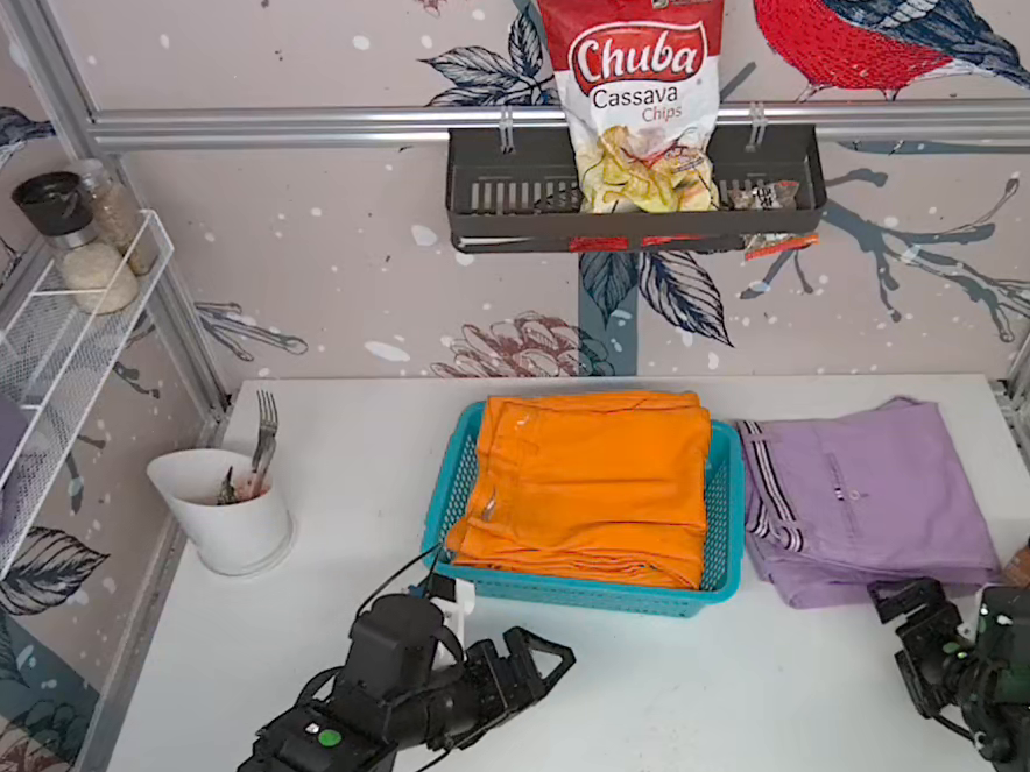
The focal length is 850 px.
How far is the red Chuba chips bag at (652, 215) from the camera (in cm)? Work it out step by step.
True span ≈ 13.4 cm
Endpoints: (588, 217), (715, 213)
Apparent span = √((715 − 588)² + (217 − 213)²) = 127 px
Depth = focal length × true span ÷ apparent span = 850 × 13.4 ÷ 127 = 89.7 cm
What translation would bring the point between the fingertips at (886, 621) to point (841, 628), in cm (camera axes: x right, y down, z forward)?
-2.7, 2.2, 7.0
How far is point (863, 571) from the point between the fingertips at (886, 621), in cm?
10.7
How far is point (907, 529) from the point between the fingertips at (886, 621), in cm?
16.1
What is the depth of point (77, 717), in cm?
94.9
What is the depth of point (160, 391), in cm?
114.7
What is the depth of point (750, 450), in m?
1.121
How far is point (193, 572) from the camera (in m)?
1.044
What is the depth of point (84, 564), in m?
0.976
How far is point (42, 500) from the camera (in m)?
0.714
